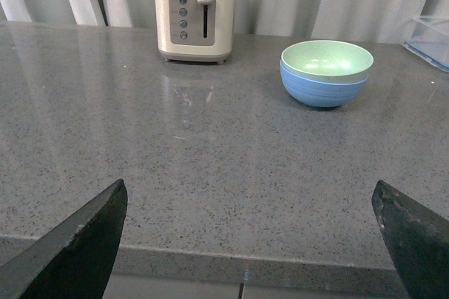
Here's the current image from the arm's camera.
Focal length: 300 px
Would you need to slide right to line up with the blue bowl at 312,92? yes
What advance is still needed to bring the fingertips level with the blue bowl at 312,92? (in cm) Just the number. 31.5
